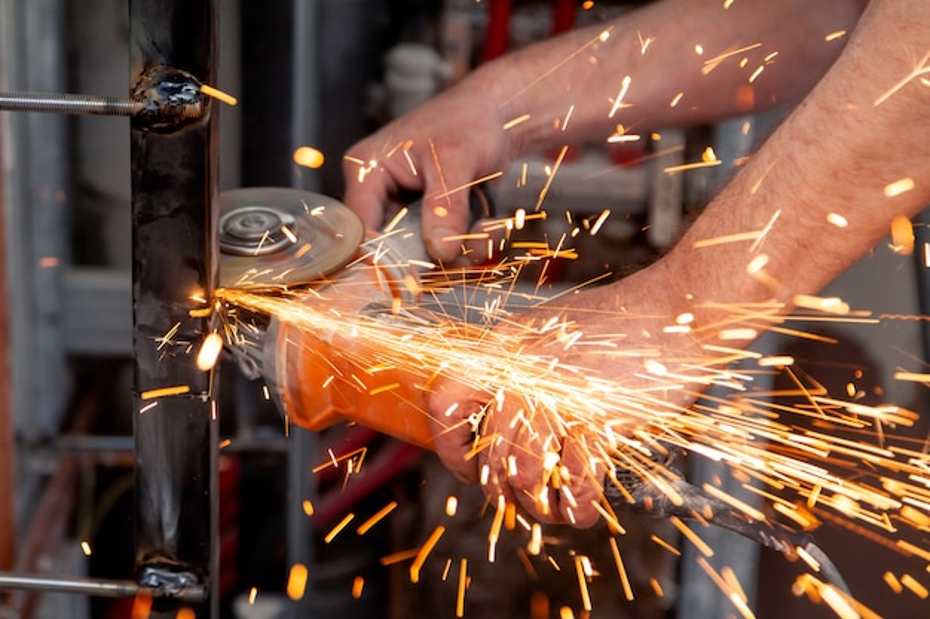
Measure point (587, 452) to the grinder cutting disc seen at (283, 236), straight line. 1.0 ft
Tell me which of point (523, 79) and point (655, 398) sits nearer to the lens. Point (655, 398)
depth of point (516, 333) 4.5 ft
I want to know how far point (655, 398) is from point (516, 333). 0.4 ft
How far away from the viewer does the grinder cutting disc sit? 4.4 ft
